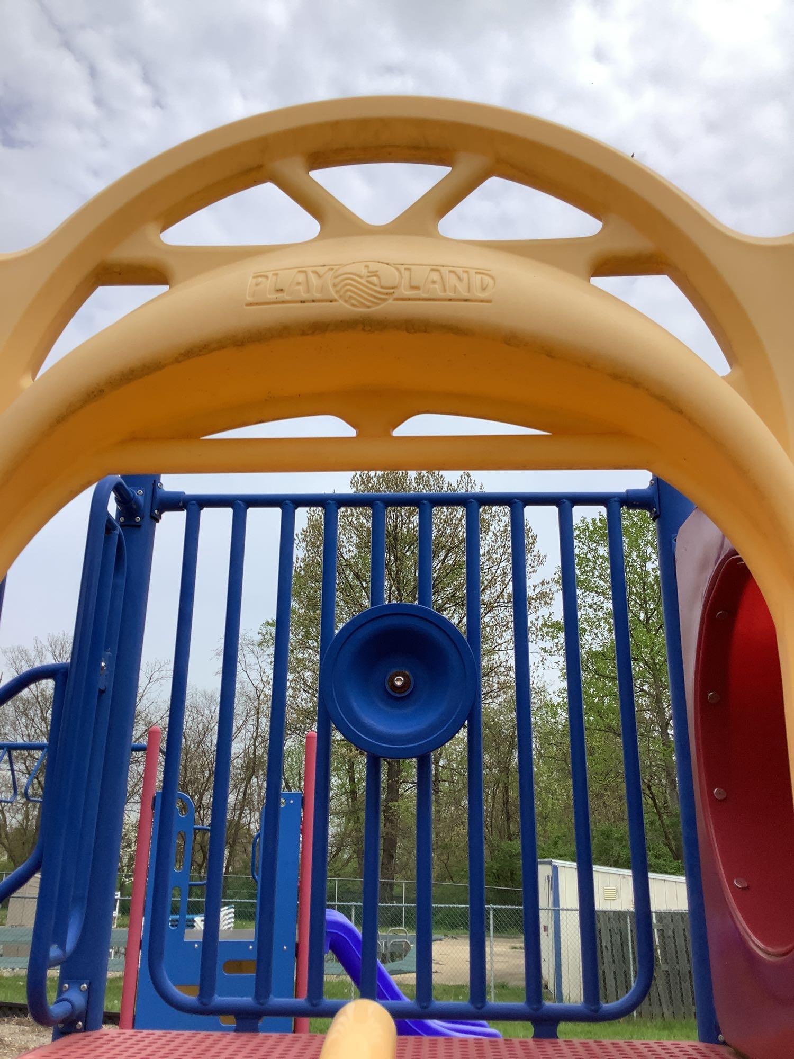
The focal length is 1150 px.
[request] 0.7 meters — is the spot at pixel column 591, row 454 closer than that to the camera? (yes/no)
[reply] no
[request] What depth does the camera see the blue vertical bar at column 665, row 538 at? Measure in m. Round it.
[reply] The depth of the blue vertical bar at column 665, row 538 is 2.3 meters.
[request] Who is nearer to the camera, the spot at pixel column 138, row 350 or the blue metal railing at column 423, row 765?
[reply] Checking the spot at pixel column 138, row 350 against the blue metal railing at column 423, row 765, the one with less depth is the spot at pixel column 138, row 350.
